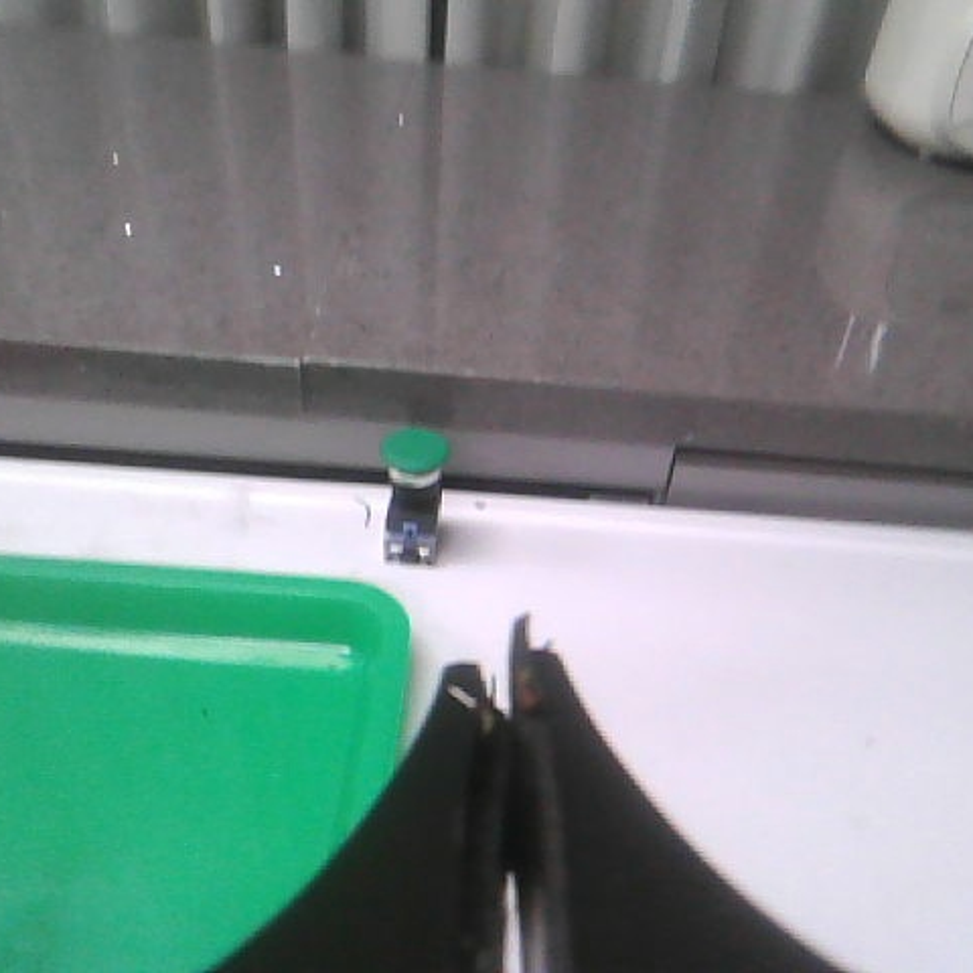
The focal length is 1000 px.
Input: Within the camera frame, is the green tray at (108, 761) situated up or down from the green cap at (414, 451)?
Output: down
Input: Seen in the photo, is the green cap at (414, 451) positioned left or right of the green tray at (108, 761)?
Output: right
